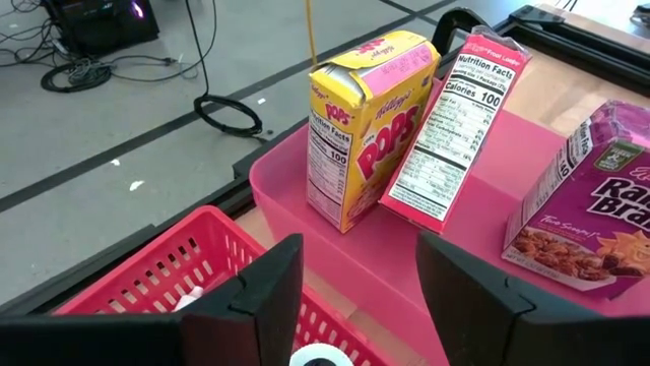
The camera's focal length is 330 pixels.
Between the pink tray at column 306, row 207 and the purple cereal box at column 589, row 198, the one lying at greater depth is the pink tray.
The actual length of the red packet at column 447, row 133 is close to 12.2 centimetres.
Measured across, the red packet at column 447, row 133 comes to 3.6 centimetres.
